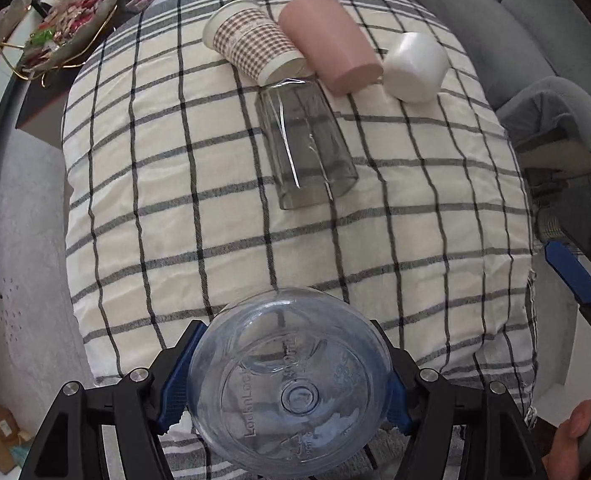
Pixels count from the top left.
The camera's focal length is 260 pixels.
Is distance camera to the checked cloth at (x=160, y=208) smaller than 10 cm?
no
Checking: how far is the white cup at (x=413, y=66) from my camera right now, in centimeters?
The white cup at (x=413, y=66) sits about 18.5 cm away.
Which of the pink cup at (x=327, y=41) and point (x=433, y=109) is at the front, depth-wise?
The pink cup at (x=327, y=41) is the nearer one.
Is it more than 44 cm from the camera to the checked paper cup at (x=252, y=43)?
no
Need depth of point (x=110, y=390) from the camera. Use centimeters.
Estimated at 5.5 cm.
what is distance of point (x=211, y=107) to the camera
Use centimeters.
Close to 22.5 cm.
